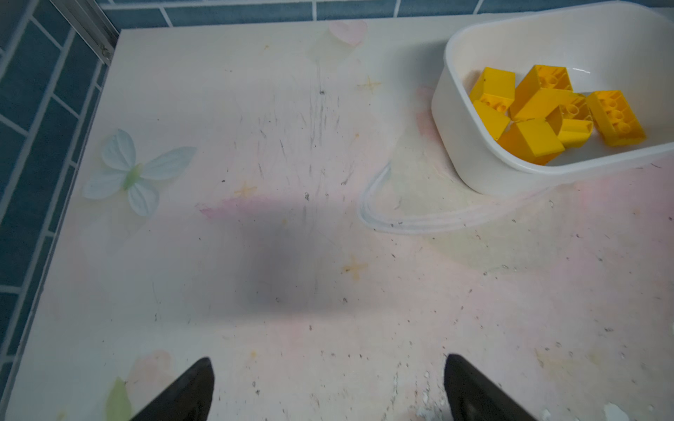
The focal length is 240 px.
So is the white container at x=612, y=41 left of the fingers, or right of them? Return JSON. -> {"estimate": "right"}
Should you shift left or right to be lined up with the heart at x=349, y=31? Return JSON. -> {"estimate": "right"}
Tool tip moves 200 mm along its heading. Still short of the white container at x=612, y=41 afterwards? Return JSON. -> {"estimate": true}
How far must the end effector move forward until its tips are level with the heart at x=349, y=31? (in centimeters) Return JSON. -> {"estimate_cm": 35.3}
